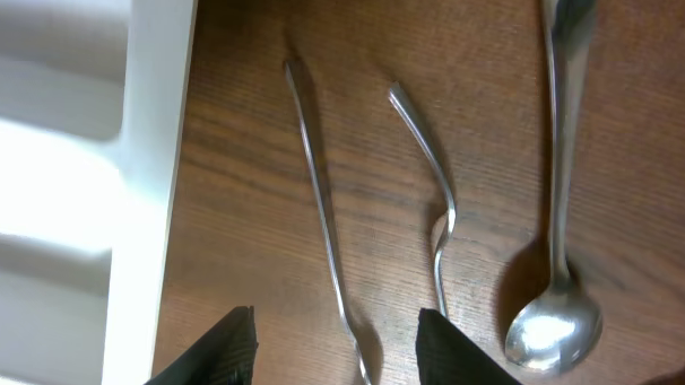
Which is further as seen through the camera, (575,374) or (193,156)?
(575,374)

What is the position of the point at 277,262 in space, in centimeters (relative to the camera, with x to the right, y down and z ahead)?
(-3.1, 3.3, 17.4)

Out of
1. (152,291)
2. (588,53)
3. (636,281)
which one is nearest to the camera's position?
(152,291)

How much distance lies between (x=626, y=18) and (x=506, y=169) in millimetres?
71

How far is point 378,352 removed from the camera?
18.6 centimetres

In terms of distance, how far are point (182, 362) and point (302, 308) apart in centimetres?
12.0

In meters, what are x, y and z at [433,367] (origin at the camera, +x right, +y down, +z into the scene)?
(0.020, 0.038, 0.080)

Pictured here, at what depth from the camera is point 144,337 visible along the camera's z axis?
0.12m

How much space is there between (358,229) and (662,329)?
0.499 ft

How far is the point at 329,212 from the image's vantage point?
0.544 feet

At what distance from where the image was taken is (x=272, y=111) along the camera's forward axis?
154 mm

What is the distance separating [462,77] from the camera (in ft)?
0.49

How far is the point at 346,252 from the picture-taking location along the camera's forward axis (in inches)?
6.74

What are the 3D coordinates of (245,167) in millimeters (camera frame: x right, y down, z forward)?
(-43, -11, 161)

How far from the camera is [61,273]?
7.00 inches

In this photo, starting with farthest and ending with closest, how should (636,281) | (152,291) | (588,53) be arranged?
(636,281)
(588,53)
(152,291)

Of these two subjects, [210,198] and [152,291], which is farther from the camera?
[210,198]

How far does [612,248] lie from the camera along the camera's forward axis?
166mm

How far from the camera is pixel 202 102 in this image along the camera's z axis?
0.15 meters

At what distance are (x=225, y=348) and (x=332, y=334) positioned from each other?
122 mm

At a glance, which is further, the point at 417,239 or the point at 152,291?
the point at 417,239

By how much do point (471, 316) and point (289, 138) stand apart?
0.12 m

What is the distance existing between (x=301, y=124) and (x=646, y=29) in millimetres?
139
